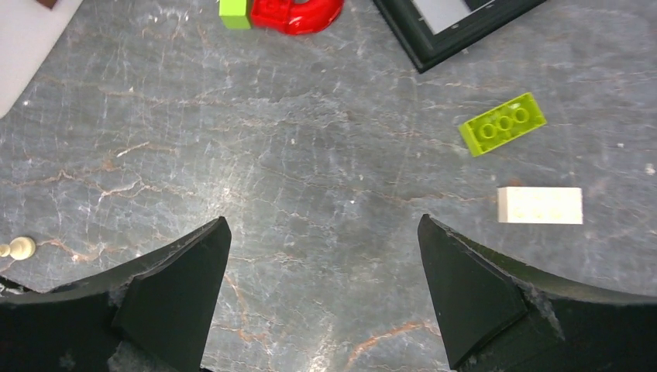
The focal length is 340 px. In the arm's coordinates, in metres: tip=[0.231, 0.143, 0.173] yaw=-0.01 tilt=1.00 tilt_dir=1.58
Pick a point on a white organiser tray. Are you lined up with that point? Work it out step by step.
White organiser tray: at (32, 25)
Spot straight below the gripper: (329, 224)
Error right in the image ~ -0.272 m
Error up in the image ~ 0.181 m
Image right, in the arm's axes = (cos(yaw), sin(yaw)) = (cos(-0.01), sin(-0.01)) = (1.000, -0.010)
Image up, in the arm's axes = (-sin(yaw), cos(yaw)) = (0.010, 1.000)
Move = error right * image right + error up * image up = -0.272 * (1.000, -0.010) + 0.181 * (0.010, 1.000) = (-0.270, 0.184) m
Target = tip + move = (0.231, 0.143) + (-0.270, 0.184) = (-0.039, 0.327) m
Distance to move = sqrt((-0.270)**2 + 0.184**2) = 0.327 m
Lined up (within 0.02 m)? 0.327 >= 0.02, so no
